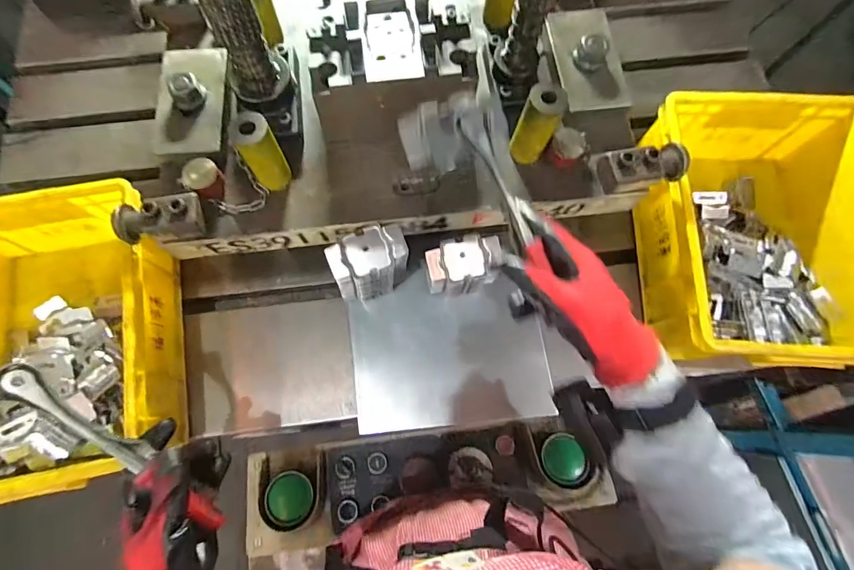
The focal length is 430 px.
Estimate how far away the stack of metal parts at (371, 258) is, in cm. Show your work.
Edges: (333, 277), (408, 248)
Actual size ≈ 10.5 cm
Size in pixels = sqrt((408 - 333)^2 + (277 - 248)^2) = 80 px
Depth = focal length * actual size / size in pixels = 430 * 10.5 / 80 = 56.4 cm
